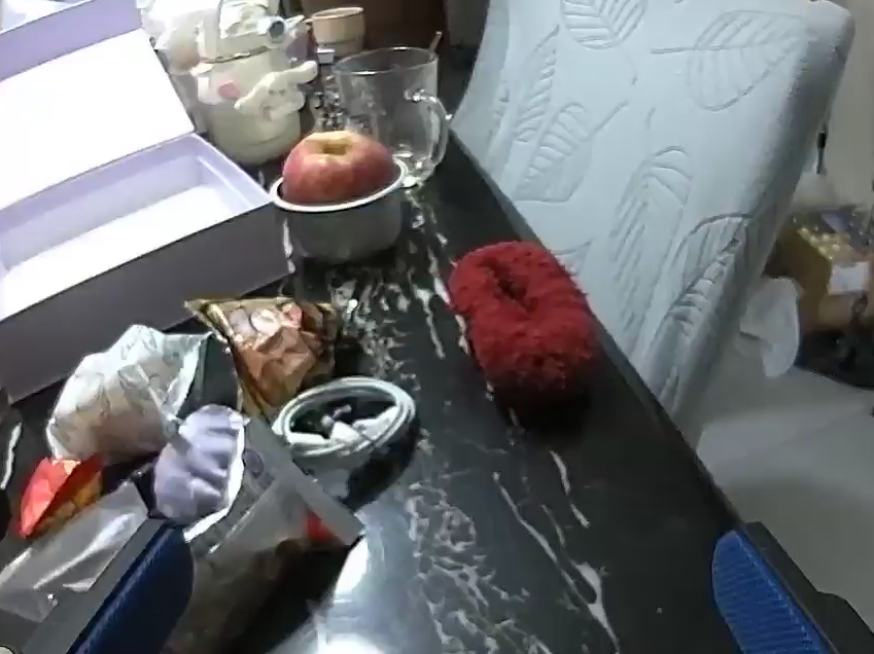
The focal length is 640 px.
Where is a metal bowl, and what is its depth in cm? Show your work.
Location: (338, 232)
Edge pixels: (287, 221), (403, 215)
Size in pixels = sqrt((403 - 287)**2 + (221 - 215)**2) = 116 px
Actual size ~ 7.9 cm
Depth = focal length * actual size / size in pixels = 640 * 7.9 / 116 = 43.6 cm
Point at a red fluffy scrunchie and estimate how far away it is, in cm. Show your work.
Location: (531, 334)
Edge pixels: (470, 346), (584, 296)
Size in pixels = sqrt((584 - 470)**2 + (346 - 296)**2) = 124 px
Actual size ~ 6.4 cm
Depth = focal length * actual size / size in pixels = 640 * 6.4 / 124 = 33.0 cm
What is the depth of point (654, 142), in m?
0.480
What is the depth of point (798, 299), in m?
1.423
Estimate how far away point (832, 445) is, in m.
1.172
